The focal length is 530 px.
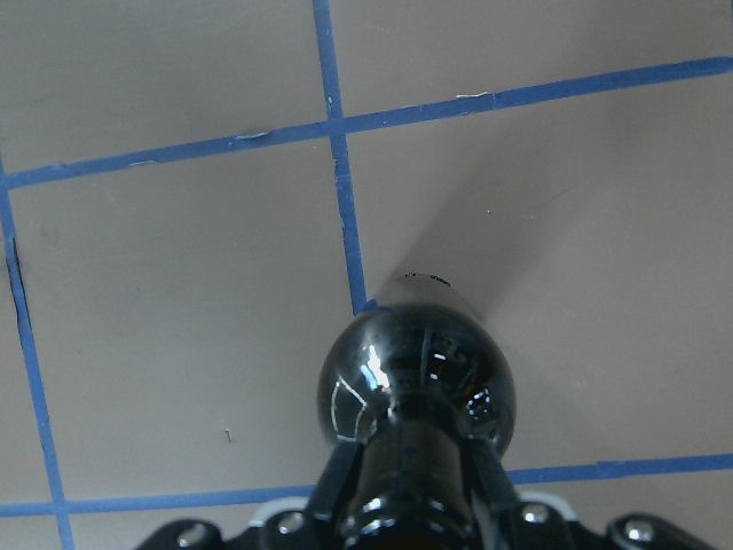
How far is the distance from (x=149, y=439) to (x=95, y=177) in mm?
186

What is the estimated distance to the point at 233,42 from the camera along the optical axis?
337 mm

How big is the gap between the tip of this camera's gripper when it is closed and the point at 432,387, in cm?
2.6

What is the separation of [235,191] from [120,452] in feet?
0.670

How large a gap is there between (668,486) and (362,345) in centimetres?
26.5

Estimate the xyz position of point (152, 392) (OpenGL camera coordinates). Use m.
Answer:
(-0.154, -0.084, -0.369)

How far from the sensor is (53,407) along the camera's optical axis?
38.0 centimetres

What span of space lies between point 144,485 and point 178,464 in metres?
0.031

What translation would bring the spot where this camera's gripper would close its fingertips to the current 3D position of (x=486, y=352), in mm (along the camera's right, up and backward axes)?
(29, 31, -29)

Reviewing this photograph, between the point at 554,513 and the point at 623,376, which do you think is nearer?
the point at 554,513

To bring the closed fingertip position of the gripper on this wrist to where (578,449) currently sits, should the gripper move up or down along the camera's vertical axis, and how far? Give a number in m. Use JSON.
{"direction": "down", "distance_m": 0.053}

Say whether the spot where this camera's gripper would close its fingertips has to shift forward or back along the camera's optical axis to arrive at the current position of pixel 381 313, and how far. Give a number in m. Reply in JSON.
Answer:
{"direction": "forward", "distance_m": 0.035}

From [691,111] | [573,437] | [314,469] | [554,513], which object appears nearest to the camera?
[554,513]

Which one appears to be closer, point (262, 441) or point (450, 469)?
point (450, 469)

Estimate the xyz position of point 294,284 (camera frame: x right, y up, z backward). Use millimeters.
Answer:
(-52, -9, -349)

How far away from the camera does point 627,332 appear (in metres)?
0.326

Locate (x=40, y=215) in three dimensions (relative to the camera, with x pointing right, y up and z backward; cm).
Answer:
(-23.1, 3.9, -36.6)

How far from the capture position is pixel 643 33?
1.010ft

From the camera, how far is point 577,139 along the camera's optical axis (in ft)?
1.044

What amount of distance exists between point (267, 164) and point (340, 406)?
0.685 feet

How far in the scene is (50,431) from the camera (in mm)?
382

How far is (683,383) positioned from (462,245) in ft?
0.524

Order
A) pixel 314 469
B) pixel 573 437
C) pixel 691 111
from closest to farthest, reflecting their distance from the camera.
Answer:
pixel 691 111, pixel 573 437, pixel 314 469

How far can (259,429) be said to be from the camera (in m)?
0.362

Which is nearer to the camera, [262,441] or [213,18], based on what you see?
[213,18]

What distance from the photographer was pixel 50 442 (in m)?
0.383

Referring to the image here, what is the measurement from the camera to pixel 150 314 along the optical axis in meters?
0.363
